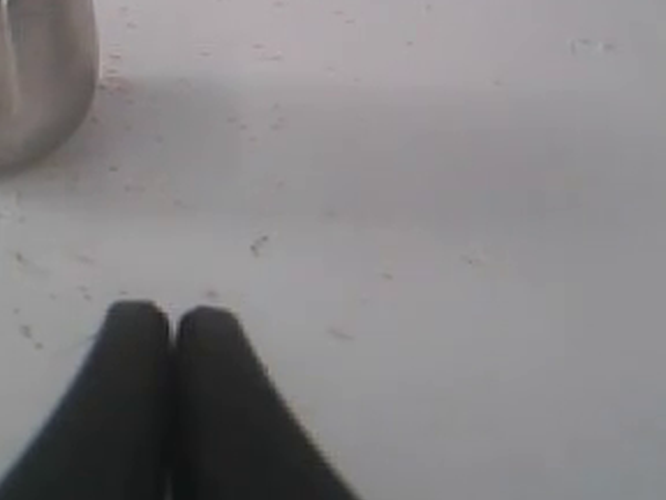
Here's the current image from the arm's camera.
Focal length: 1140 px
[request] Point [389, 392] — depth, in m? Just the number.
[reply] 0.329
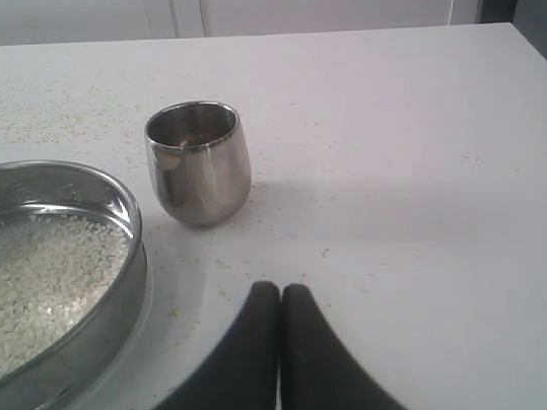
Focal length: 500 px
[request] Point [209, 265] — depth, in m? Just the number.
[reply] 0.362
